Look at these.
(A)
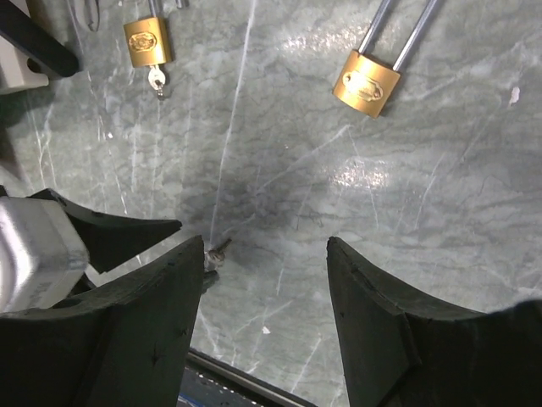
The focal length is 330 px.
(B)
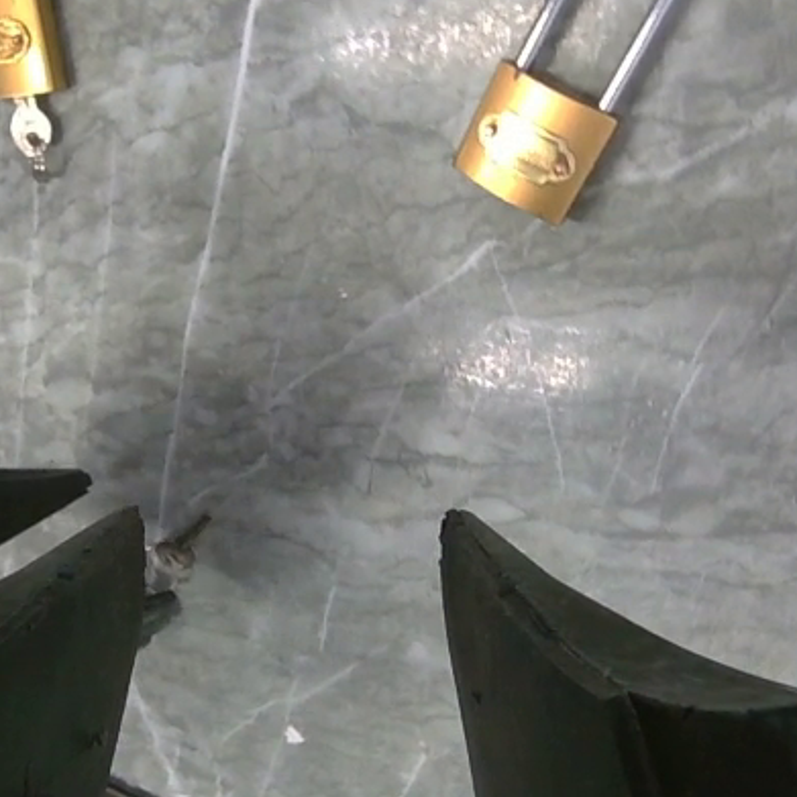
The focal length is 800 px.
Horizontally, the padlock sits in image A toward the left.
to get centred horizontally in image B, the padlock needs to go right.
